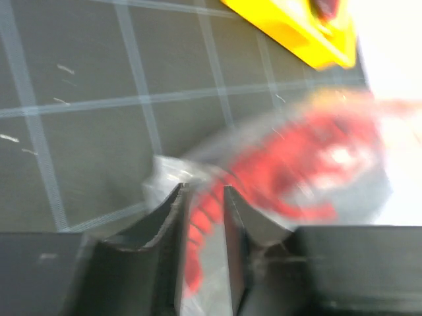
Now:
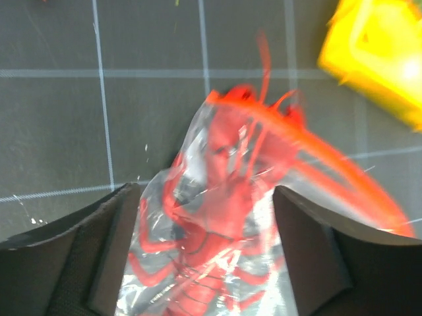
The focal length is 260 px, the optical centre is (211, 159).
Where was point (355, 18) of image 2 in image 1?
out of view
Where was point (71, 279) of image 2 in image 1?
on the gripper
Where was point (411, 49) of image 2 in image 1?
out of view
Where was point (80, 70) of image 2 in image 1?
out of view
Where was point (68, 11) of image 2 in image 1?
out of view
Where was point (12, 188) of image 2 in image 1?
out of view
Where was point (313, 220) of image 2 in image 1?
on the gripper
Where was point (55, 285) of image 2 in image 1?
on the gripper
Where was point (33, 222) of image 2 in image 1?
out of view
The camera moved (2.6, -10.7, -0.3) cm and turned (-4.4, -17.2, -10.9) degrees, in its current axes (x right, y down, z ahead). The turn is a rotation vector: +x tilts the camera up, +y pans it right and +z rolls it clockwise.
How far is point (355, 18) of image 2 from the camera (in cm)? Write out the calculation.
In image 1: out of view, so can't triangulate
Depth ≈ 25.7 cm
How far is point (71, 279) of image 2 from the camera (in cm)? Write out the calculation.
In image 1: it moves with the camera, so can't triangulate
Depth ≈ 7.7 cm
